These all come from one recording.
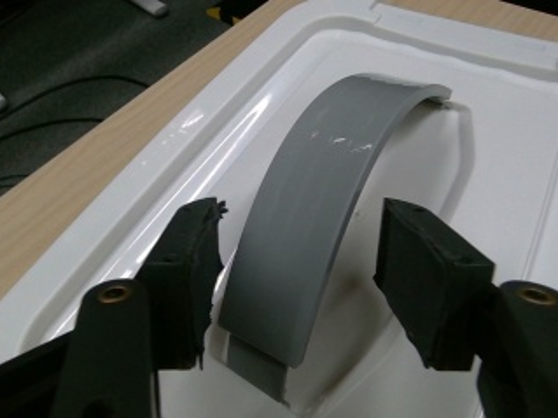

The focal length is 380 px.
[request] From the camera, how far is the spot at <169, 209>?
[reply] 9.8 inches
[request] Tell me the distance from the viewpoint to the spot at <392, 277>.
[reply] 3.8 inches
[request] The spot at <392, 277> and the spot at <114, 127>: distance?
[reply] 12.8 inches
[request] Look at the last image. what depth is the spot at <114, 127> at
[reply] 13.8 inches
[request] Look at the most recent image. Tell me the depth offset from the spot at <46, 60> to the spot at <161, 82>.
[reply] -45.1 inches
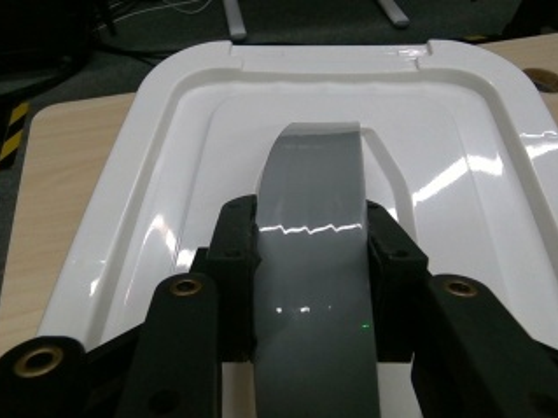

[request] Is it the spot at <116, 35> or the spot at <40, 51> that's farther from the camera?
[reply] the spot at <116, 35>
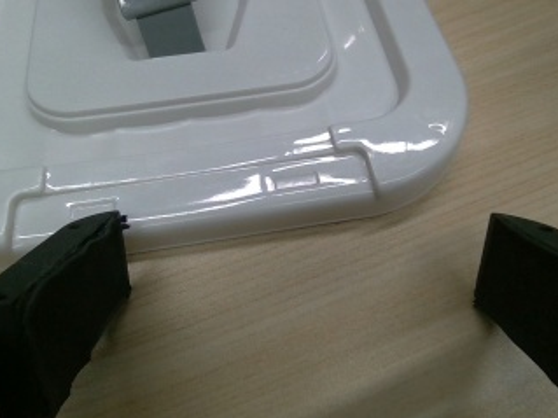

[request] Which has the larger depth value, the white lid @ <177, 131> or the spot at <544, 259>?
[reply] the white lid @ <177, 131>
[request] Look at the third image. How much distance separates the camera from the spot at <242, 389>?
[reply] 3.5 inches
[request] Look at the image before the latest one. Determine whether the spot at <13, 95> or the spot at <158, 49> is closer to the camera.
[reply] the spot at <13, 95>
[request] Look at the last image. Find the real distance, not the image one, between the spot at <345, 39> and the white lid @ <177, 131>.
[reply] 2.6 inches
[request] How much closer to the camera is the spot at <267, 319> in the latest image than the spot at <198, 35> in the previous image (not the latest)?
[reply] 62.7 inches
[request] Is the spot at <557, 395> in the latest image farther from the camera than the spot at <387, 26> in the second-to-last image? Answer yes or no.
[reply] no
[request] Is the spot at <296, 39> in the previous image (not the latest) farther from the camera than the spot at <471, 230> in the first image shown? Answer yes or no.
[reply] yes
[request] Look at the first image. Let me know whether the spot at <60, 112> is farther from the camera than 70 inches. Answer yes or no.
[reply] no
